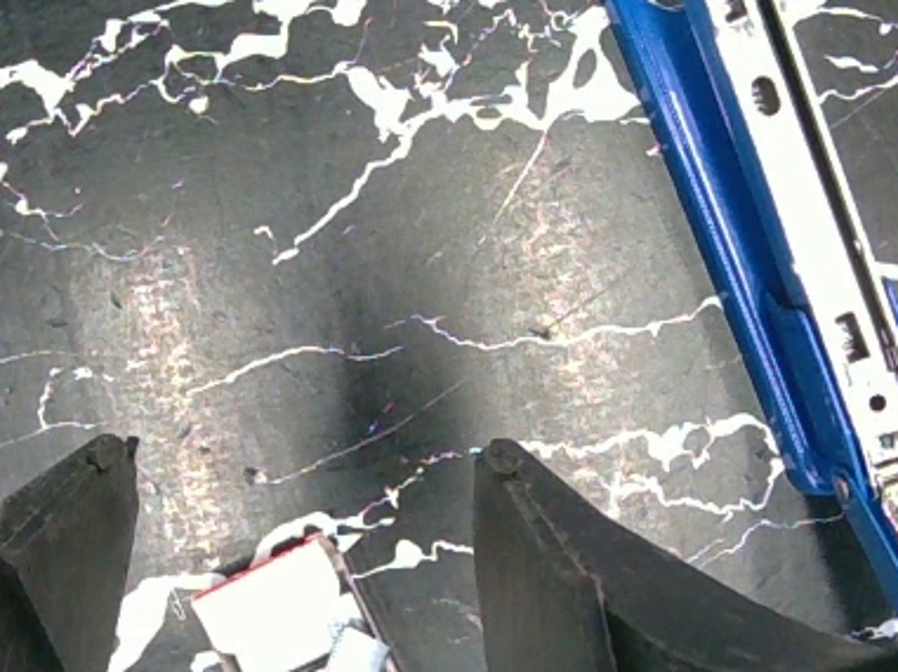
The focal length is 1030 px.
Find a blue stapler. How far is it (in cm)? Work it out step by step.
Location: (788, 211)
Edge pixels: (718, 287), (861, 226)
Size in the image = √((861 − 718)² + (287 − 226)²) = 155 px
Physical size ≈ 3.4 cm
Depth = focal length × physical size ÷ size in the image = 1030 × 3.4 ÷ 155 = 22.6 cm
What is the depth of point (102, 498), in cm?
12.8
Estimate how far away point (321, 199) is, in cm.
25.3
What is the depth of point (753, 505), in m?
0.249
